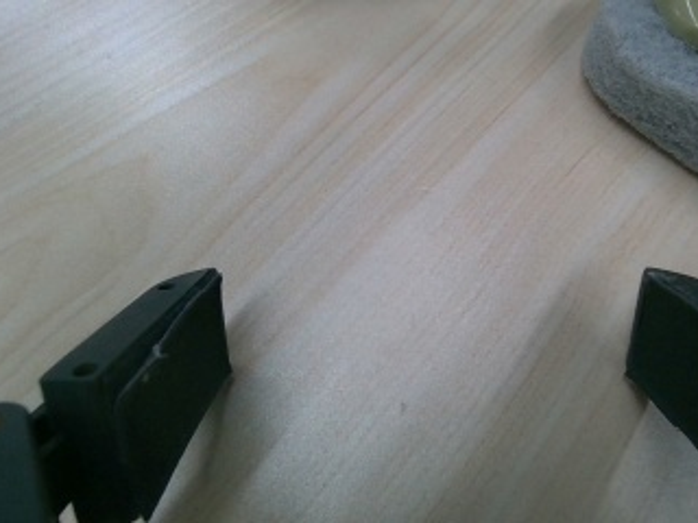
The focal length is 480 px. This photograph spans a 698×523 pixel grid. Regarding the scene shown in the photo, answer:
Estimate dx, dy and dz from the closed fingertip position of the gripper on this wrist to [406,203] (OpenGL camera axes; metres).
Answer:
(-0.003, 0.022, -0.006)

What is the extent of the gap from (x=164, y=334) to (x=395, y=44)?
4.52 inches

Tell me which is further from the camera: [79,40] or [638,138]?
[79,40]

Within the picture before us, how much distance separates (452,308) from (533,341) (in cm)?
1.9

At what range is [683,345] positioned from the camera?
7.0cm

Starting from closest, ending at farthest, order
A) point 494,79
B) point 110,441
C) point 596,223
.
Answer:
point 110,441, point 596,223, point 494,79

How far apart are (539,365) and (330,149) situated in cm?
7.5

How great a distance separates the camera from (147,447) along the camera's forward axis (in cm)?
6.6

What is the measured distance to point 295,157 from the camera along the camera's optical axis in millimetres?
127

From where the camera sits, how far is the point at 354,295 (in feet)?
0.354

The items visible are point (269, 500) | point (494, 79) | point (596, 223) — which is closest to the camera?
point (269, 500)

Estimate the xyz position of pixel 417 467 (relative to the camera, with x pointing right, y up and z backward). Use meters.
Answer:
(0.013, -0.040, -0.091)

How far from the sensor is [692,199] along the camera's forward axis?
115 millimetres

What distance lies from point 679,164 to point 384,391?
0.098m

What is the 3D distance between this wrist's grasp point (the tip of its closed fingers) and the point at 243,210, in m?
0.049

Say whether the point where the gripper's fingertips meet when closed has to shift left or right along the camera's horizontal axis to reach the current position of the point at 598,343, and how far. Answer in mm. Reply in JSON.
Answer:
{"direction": "right", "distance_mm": 37}

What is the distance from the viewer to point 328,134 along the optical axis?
0.130 metres

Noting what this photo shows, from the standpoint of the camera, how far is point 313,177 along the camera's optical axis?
12.3 centimetres

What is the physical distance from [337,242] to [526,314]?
0.154ft

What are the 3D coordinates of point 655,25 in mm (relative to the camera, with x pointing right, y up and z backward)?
(76, 59, -111)

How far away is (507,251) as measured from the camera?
111mm

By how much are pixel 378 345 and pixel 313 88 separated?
7.9 cm

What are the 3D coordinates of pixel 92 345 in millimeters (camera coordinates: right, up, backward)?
(-35, -11, -67)

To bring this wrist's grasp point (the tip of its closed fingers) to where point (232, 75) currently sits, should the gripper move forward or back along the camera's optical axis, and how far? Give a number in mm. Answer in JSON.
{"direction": "forward", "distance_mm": 30}

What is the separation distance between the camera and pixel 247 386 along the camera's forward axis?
0.100 m

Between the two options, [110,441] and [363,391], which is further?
[363,391]

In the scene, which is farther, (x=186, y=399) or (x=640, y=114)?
(x=640, y=114)
